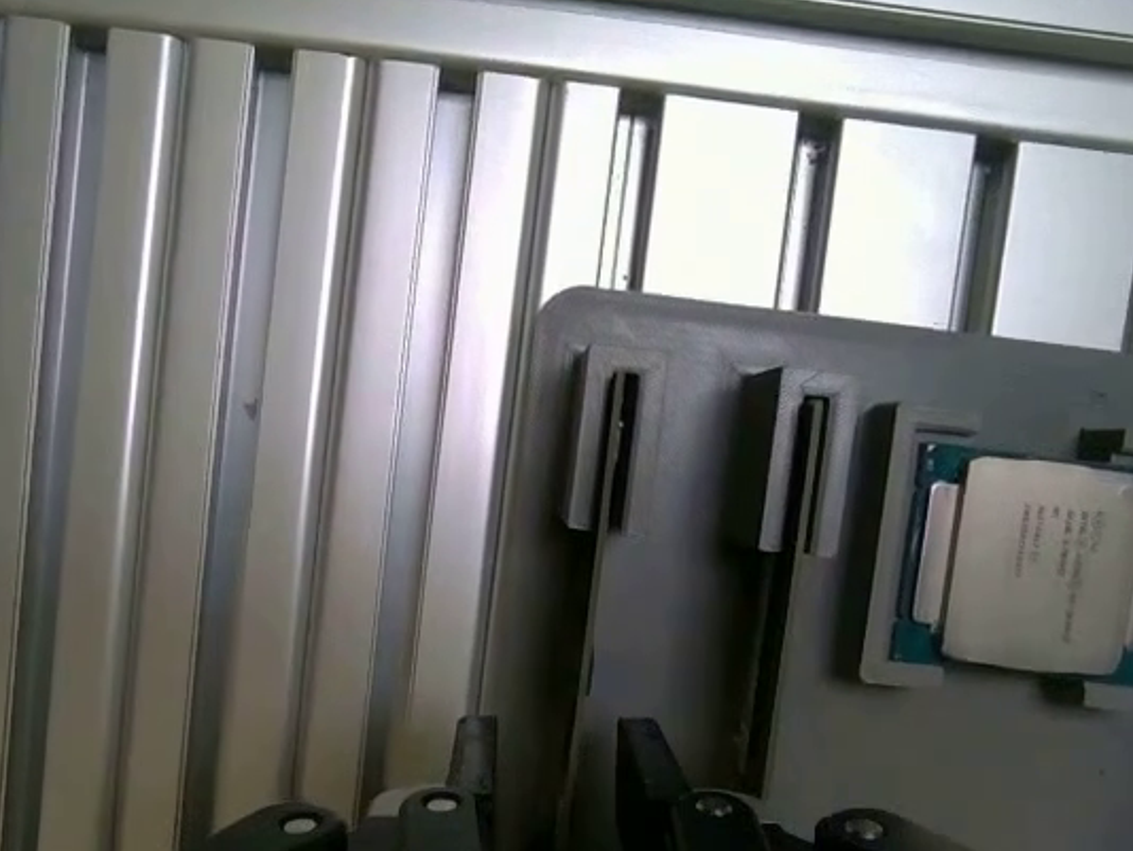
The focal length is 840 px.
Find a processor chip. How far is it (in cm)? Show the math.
Position in the image: (1051, 531)
Edges: (1029, 669), (1060, 463)
Size in pixels = sqrt((1060 - 1029)^2 + (669 - 463)^2) = 208 px
True size: about 4.2 cm
Depth = focal length * true size / size in pixels = 840 * 4.2 / 208 = 17.0 cm
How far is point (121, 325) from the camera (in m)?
0.185
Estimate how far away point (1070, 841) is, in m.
0.184
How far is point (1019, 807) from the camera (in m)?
0.183
